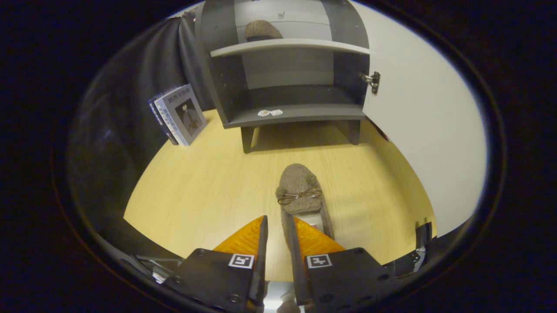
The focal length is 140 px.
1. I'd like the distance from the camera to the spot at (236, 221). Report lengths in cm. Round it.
around 26 centimeters
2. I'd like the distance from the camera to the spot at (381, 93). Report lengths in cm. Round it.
around 21 centimeters
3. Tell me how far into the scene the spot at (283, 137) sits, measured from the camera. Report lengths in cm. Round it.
around 44 centimeters
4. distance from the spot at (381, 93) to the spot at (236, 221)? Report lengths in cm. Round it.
around 42 centimeters
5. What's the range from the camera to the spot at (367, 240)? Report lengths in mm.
around 196 millimeters
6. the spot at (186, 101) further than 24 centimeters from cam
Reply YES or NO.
YES
